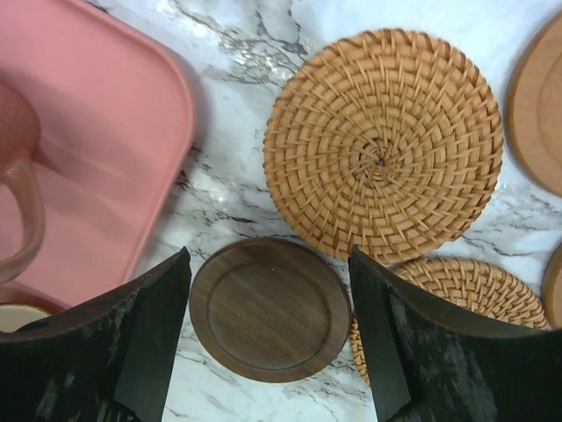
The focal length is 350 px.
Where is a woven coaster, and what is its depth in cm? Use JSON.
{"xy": [383, 141], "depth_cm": 15.6}
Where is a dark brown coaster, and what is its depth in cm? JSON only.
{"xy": [270, 308], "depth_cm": 18.8}
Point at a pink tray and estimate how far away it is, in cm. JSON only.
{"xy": [108, 92], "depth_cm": 16.6}
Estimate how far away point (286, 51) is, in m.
0.154
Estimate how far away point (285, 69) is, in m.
0.157
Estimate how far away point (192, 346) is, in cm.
20.9
